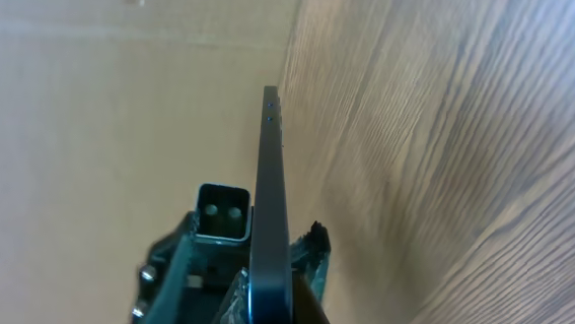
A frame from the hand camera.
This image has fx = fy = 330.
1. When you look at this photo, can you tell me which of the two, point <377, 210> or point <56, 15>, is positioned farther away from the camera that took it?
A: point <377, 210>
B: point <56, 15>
A
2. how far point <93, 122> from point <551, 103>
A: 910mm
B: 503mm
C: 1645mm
B
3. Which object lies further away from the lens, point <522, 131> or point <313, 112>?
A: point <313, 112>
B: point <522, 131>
A
